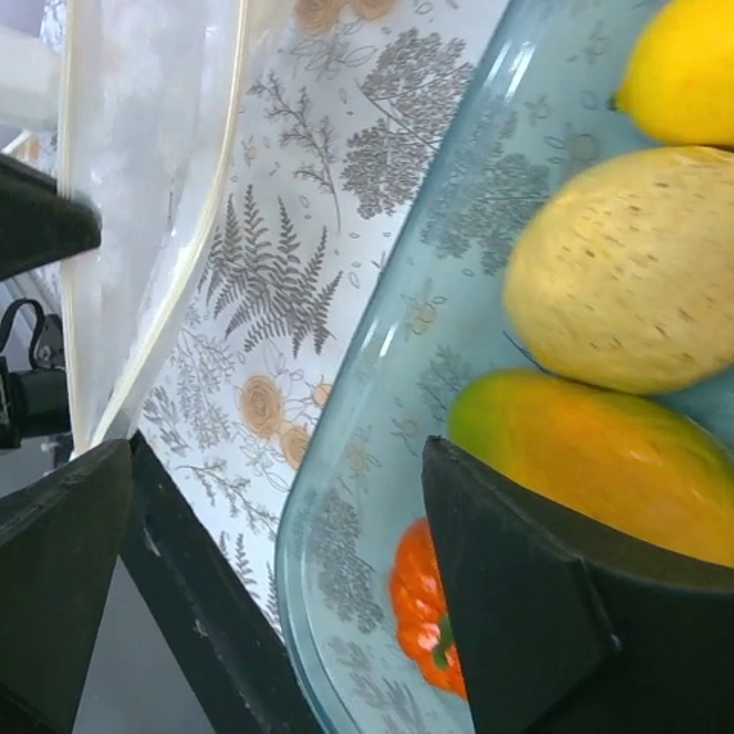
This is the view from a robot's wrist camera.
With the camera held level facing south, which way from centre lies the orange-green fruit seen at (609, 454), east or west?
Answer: west
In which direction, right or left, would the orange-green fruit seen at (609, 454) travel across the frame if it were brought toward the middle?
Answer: left
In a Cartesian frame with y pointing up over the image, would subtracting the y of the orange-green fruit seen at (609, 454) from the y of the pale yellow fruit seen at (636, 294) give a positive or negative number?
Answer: positive
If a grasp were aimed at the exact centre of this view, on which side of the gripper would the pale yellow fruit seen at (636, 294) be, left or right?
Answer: right
